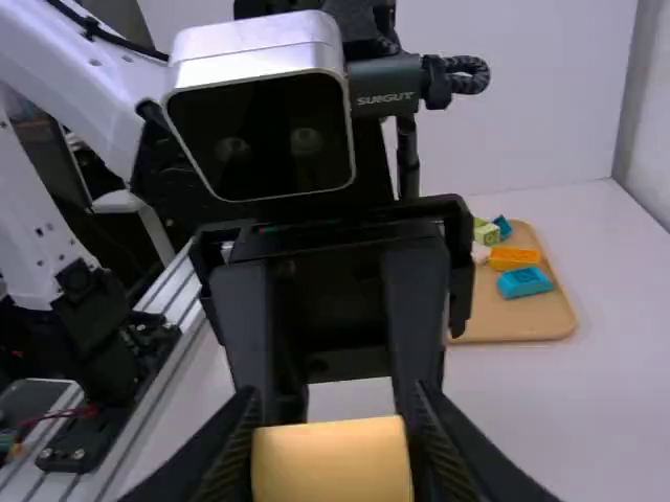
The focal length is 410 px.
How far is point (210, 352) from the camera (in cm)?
56.6
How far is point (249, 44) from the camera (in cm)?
9.3
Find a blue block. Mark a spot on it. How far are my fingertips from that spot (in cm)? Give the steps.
Where the fingertips would meet: pixel (339, 406), depth ≈ 9.5 cm
Blue block: pixel (527, 281), depth ≈ 52.6 cm
Ahead = object depth - fingertip depth = 52.6 - 9.5 = 43.1 cm
Right of the fingertips ≈ 24.5 cm
Down from the fingertips ≈ -0.1 cm
Straight-line distance = sqrt(ahead^2 + right^2 + down^2) = sqrt(43.1^2 + 24.5^2 + (-0.1)^2) = 49.6 cm
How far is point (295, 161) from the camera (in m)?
0.110
